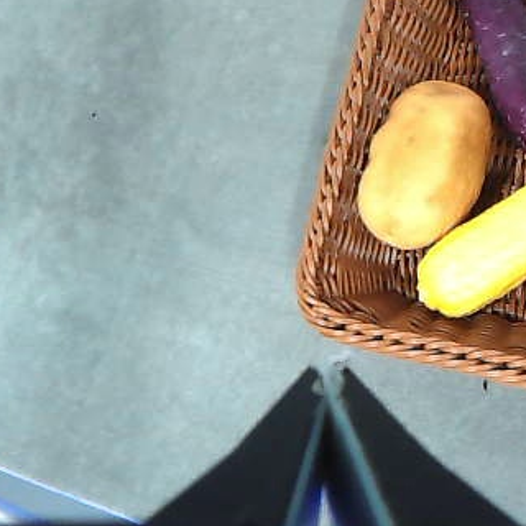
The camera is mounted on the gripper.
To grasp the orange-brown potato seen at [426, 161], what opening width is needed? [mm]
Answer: 60 millimeters
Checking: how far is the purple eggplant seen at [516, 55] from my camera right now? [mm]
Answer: 381 millimeters
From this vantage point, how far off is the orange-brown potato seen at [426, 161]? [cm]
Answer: 36.3 centimeters
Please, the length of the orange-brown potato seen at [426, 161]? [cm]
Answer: 8.9 centimeters
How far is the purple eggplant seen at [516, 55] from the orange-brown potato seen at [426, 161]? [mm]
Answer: 77 millimeters
